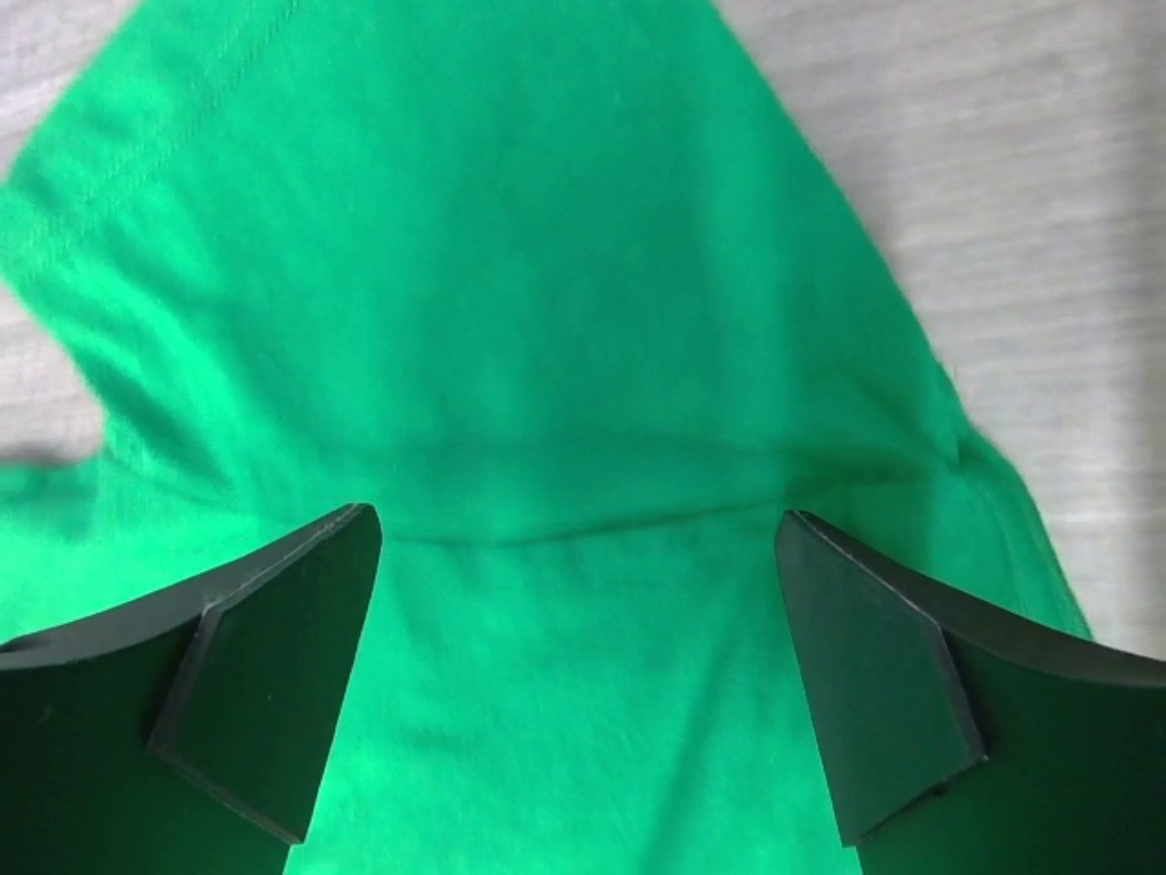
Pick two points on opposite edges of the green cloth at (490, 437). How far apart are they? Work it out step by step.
Actual size ≈ 21.7 cm
Opposite edges: (108, 437), (977, 437)
Size in the image = 977 − 108 = 869 px
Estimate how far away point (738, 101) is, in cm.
13.9
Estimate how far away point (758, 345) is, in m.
0.149
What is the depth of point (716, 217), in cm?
14.5
